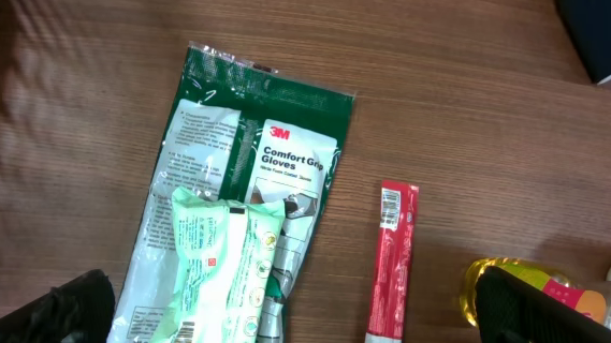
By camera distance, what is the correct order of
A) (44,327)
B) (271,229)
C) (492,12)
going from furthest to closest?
1. (492,12)
2. (271,229)
3. (44,327)

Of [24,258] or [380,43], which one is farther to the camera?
[380,43]

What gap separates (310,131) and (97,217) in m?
0.178

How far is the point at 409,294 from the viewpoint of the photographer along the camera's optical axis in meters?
0.292

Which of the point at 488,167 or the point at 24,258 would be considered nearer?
the point at 24,258

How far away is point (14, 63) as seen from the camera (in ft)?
0.864

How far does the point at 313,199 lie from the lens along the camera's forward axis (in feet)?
0.892

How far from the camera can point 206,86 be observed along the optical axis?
275mm

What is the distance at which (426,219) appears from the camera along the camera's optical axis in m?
0.300

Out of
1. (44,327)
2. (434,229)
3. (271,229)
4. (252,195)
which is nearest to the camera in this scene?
(44,327)

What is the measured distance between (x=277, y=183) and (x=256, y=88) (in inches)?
3.16

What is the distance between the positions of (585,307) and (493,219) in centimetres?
9.4

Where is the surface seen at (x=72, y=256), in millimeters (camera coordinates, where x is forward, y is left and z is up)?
(256, 176, -64)

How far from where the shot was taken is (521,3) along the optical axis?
1.101 ft

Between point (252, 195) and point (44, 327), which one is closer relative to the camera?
point (44, 327)

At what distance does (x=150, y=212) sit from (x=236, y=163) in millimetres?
72

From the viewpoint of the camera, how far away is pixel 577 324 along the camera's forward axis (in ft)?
0.223

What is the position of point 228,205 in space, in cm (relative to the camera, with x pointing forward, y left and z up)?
(24.1, 5.4, -2.3)

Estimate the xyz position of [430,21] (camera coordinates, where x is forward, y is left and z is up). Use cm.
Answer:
(31.9, -11.4, 13.7)

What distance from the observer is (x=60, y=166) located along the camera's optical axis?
261 millimetres

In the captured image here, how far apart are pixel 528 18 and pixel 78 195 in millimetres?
428

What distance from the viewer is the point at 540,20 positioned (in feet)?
1.105

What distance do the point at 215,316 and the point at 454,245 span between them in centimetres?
20.3
